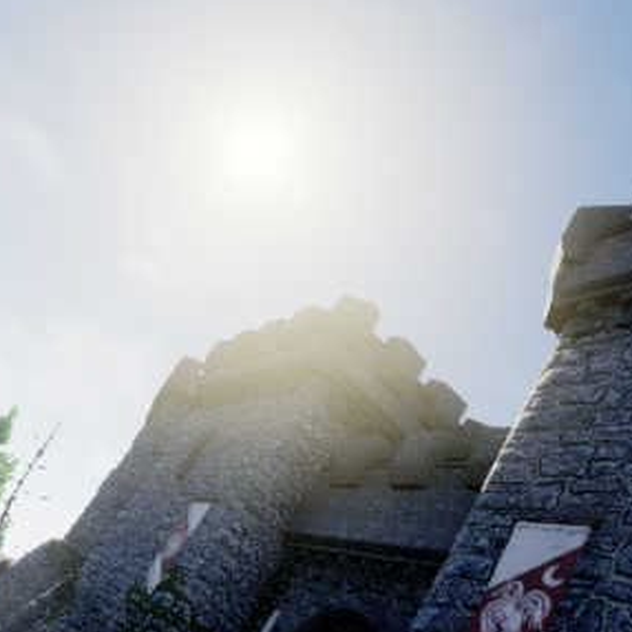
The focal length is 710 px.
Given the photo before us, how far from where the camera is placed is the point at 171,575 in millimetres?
22093

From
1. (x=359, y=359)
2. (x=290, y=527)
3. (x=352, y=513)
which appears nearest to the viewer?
(x=352, y=513)

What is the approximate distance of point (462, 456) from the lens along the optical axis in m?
20.4

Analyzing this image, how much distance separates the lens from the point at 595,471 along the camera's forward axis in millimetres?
13603

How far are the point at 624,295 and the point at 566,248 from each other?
2.45 meters

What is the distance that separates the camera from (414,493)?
20.6 m

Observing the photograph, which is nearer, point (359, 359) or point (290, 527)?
point (290, 527)

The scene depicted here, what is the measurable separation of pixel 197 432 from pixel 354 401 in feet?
26.9

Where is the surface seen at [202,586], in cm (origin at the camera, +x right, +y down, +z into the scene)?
(-371, 884, 2164)

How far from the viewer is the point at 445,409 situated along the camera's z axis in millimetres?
27892

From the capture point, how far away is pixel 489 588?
1292cm

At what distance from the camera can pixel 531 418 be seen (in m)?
16.0

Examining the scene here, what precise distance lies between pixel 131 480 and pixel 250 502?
29.9 m

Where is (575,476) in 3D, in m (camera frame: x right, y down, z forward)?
(4.81, 3.15, 13.84)

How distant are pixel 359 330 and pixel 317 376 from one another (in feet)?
7.40

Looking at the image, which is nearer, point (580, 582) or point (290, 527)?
point (580, 582)

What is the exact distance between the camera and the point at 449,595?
13537mm

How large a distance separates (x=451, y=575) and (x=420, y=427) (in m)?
13.9

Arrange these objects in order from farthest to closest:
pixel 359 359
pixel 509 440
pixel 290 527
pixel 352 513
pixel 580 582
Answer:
1. pixel 359 359
2. pixel 290 527
3. pixel 352 513
4. pixel 509 440
5. pixel 580 582

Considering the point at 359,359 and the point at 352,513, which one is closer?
the point at 352,513

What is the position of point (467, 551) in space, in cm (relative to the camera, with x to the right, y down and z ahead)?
(296, 480, 1415)

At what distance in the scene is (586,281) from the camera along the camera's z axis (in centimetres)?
1761

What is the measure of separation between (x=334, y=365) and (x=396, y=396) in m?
3.00
